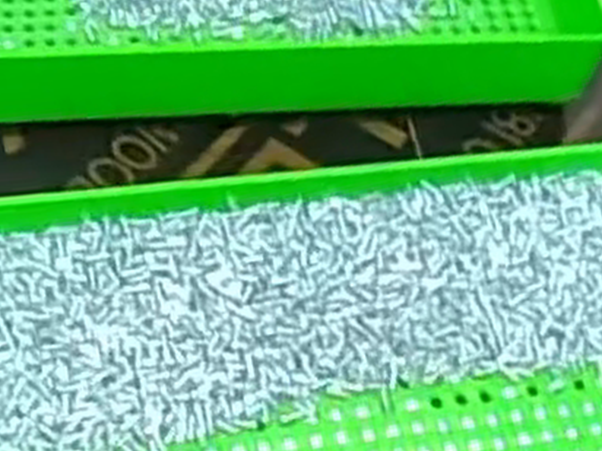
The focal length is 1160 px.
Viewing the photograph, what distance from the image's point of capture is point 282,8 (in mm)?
400

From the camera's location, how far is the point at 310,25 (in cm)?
39.9

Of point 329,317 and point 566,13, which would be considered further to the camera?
point 566,13

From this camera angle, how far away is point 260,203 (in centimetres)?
33.0

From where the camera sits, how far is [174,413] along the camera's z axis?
1.006 feet

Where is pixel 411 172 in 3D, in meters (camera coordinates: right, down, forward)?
(0.032, -0.015, 0.341)

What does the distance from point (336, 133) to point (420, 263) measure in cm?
7.8

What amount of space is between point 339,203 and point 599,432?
0.096 meters

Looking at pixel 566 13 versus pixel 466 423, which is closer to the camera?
pixel 466 423

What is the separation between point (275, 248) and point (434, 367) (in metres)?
0.055

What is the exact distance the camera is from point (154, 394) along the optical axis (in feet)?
1.008

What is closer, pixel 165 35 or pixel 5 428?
pixel 5 428

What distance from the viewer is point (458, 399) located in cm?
32.2

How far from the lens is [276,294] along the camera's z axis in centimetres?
32.1

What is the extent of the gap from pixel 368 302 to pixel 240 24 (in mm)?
122

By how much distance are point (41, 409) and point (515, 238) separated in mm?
141

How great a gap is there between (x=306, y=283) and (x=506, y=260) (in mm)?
59

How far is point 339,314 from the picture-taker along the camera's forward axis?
12.69 inches

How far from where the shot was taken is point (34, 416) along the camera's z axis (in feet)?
0.990

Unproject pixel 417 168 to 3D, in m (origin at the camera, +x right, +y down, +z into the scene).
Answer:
(0.034, -0.017, 0.341)

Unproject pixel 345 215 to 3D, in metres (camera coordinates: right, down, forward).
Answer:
(0.013, -0.003, 0.333)
